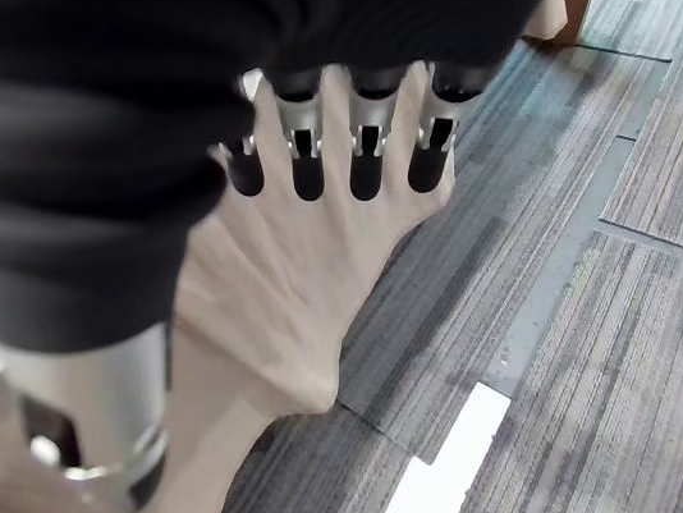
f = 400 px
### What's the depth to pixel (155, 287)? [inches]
About 2.4 inches from the camera.

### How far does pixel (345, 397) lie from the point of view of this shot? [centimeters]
Maybe 55.6 centimeters.

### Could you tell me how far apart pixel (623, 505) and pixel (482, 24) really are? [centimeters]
roughly 56.7 centimeters

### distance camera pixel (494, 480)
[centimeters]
Looks like 46.7 centimeters.

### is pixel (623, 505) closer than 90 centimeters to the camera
yes

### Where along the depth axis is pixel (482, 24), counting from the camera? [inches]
It's 2.7 inches away.

